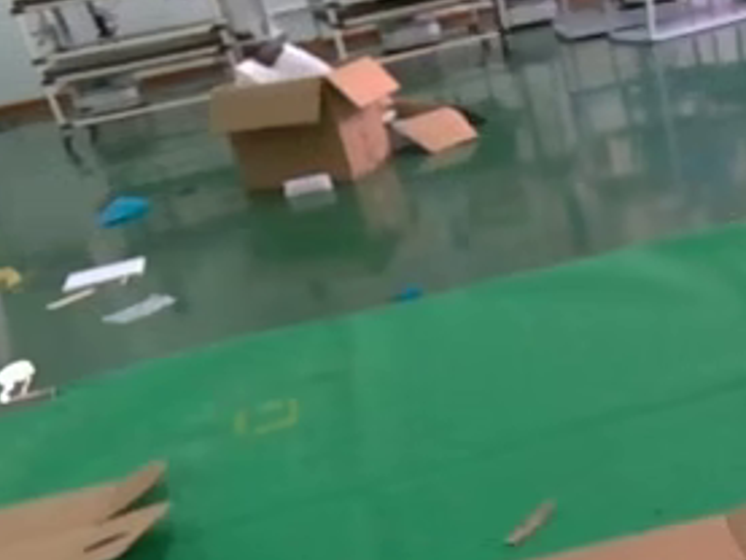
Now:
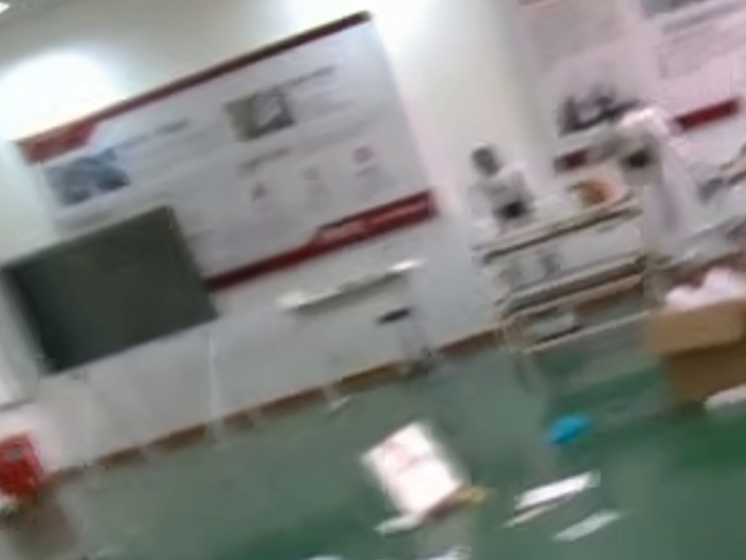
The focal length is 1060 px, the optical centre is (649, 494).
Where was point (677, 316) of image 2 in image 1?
[245, 92]
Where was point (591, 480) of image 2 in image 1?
[147, 264]
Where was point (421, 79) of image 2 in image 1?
out of view
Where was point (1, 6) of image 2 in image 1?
out of view
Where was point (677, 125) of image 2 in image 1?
out of view
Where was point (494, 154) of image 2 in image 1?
out of view
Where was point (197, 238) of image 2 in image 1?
out of view
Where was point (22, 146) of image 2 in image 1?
out of view
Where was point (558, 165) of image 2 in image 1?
out of view
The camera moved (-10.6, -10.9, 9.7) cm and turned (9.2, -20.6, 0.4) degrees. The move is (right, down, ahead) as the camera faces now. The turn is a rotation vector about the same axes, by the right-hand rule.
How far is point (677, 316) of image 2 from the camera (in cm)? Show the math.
In image 1: (245, 92)
Lens distortion: small
Without the rotation = (245, 92) rotated by (-9.2, 20.6, -0.4) degrees = (651, 299)
Disparity in x = 651 − 677 = -26 px
Pixels from centre = 651 − 649 = 2 px
Depth = (focal length × move right − pixels from centre × move ahead) / disparity = (1060 × (-10.6) − 2 × 9.7) / (-26) = (-11236 − 19.4) / (-26) = -11255.4 / (-26) = 432.9 cm
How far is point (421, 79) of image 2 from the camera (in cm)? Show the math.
In image 1: out of view, so can't triangulate
Depth by eye ≈ 691.0 cm
